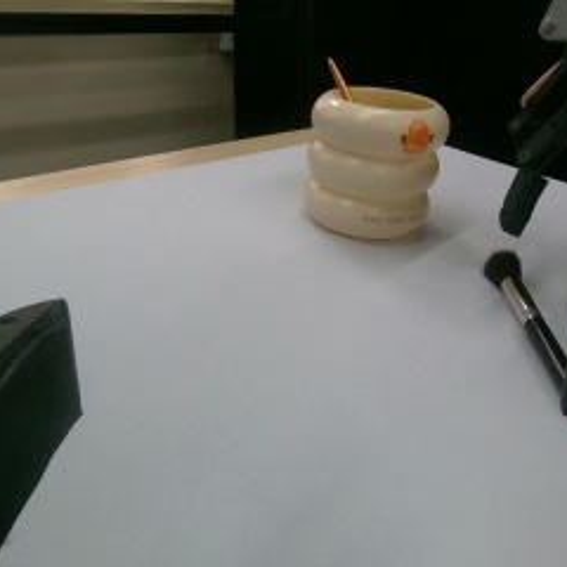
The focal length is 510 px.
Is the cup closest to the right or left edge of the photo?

Right

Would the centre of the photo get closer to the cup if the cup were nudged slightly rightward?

No

